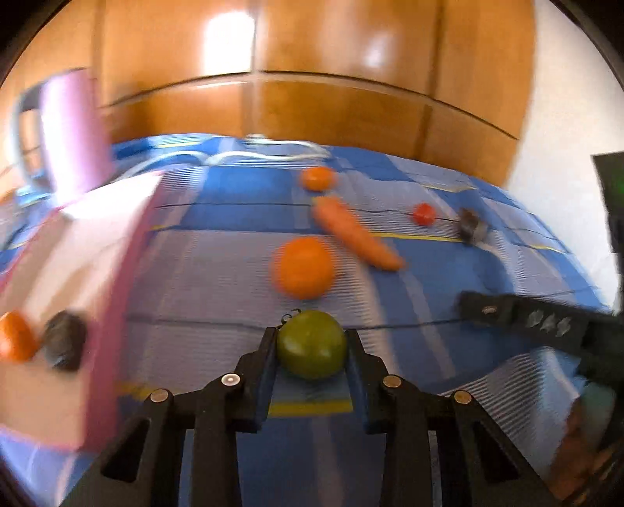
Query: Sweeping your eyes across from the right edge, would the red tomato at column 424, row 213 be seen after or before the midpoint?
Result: before
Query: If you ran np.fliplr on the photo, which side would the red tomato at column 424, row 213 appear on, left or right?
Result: left
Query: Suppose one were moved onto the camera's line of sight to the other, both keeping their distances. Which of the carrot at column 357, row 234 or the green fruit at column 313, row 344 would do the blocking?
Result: the green fruit
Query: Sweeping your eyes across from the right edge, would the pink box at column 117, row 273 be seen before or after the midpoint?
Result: after
